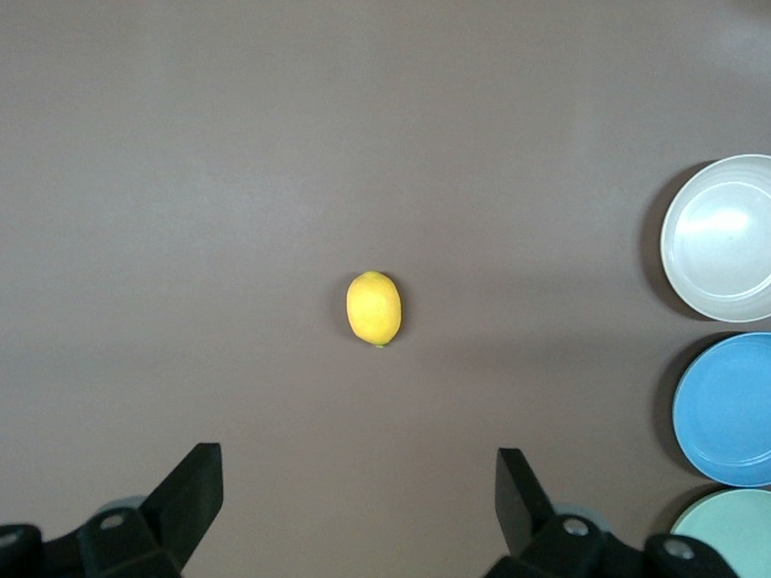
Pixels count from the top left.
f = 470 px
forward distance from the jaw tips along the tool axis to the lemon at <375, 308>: 36.0 centimetres.
